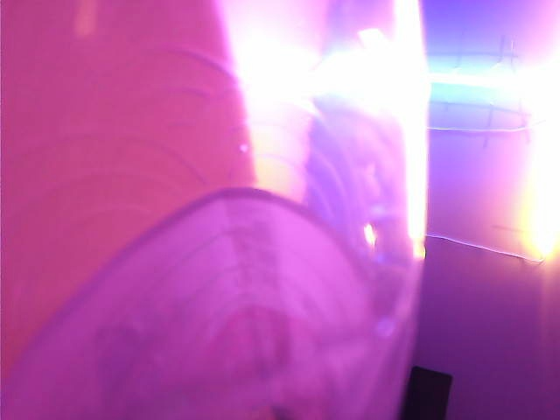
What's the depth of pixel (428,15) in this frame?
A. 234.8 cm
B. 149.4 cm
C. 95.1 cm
B. 149.4 cm
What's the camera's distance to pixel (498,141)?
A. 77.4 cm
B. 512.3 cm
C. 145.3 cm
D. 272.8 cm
C. 145.3 cm
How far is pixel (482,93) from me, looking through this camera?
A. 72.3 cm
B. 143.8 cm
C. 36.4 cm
B. 143.8 cm
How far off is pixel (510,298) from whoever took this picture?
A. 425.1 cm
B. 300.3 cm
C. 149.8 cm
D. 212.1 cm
C. 149.8 cm
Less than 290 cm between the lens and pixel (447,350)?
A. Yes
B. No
A. Yes
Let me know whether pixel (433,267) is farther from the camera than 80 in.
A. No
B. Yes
A. No
